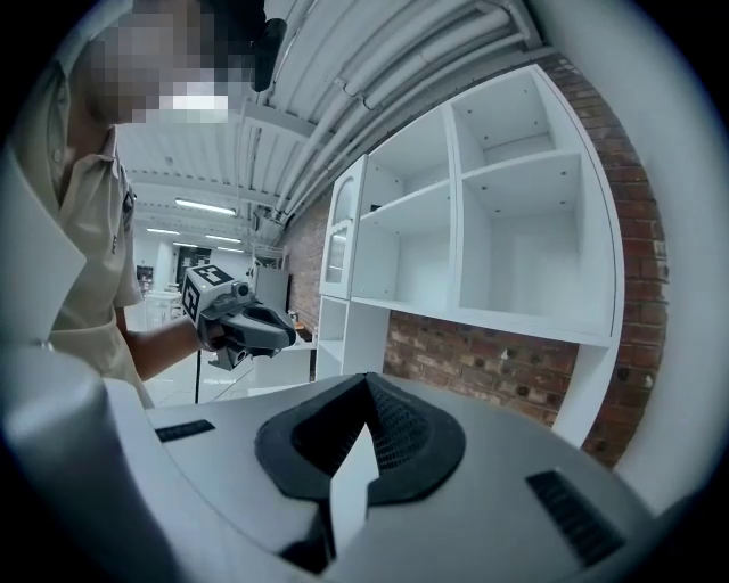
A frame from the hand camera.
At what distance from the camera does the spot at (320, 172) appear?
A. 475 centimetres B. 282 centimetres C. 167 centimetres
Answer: C. 167 centimetres
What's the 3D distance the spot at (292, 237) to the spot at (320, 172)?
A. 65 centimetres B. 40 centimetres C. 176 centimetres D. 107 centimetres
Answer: C. 176 centimetres
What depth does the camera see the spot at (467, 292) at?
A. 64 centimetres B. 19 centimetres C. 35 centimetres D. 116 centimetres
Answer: C. 35 centimetres
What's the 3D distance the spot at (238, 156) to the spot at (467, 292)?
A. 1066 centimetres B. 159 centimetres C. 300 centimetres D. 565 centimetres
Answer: C. 300 centimetres
